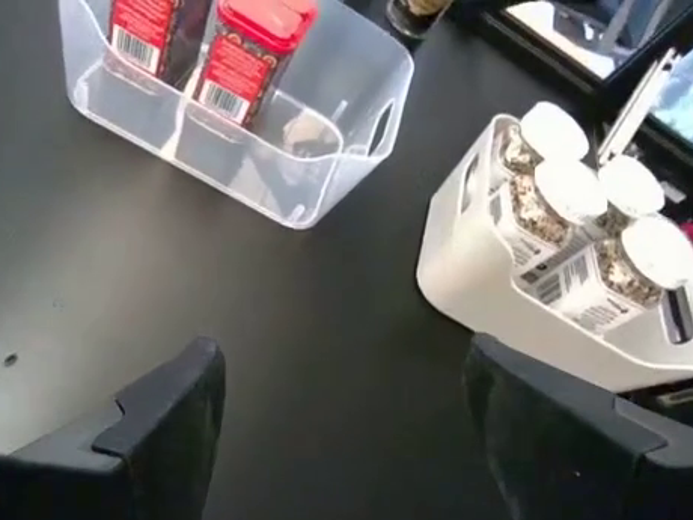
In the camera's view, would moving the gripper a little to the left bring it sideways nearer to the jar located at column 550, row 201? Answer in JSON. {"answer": "no"}
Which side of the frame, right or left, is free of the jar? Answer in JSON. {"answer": "left"}
